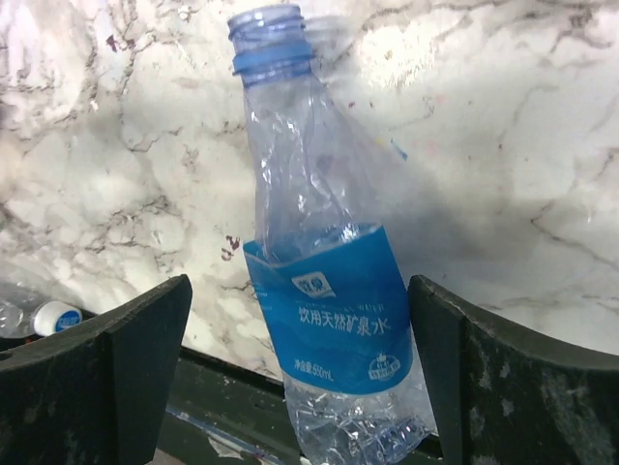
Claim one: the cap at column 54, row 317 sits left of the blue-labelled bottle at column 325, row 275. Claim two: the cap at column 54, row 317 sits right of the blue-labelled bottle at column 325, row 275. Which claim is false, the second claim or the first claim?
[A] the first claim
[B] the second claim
B
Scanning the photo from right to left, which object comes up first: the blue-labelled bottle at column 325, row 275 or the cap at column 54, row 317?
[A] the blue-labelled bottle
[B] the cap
A
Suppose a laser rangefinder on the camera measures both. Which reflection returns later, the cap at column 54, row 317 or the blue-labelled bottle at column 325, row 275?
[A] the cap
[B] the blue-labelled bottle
A
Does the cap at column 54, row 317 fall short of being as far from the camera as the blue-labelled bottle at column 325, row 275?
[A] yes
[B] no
B
